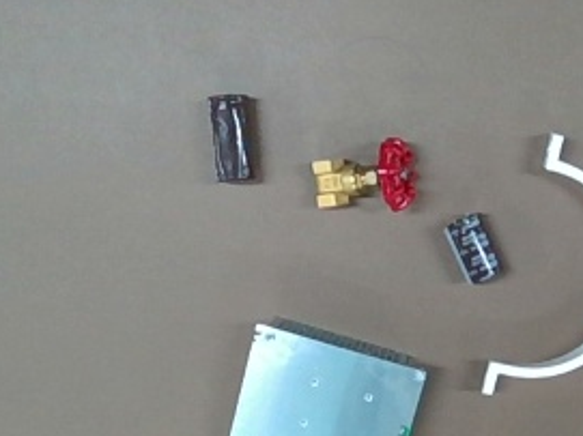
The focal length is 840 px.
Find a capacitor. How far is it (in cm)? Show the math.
Pixel: (470, 248)
Edge pixels: (462, 218), (487, 282)
Size in pixels = √((487 − 462)² + (282 − 218)²) = 69 px
Actual size ≈ 5.0 cm
Distance = focal length × actual size ÷ size in pixels = 840 × 5.0 ÷ 69 = 60.9 cm
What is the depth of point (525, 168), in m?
0.62
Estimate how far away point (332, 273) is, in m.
0.64
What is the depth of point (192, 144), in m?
0.63
